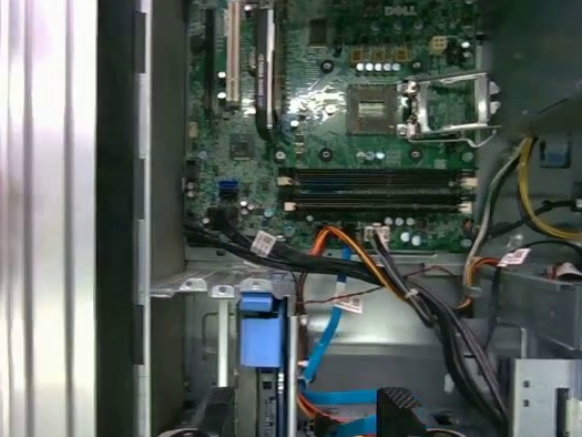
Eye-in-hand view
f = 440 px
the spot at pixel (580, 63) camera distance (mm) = 247
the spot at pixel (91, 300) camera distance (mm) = 399
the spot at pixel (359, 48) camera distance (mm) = 377
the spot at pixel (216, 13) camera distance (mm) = 380
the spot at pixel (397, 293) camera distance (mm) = 318
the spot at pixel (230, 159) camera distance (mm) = 377
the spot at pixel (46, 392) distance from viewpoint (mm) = 398
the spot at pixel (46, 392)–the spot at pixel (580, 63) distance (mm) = 486
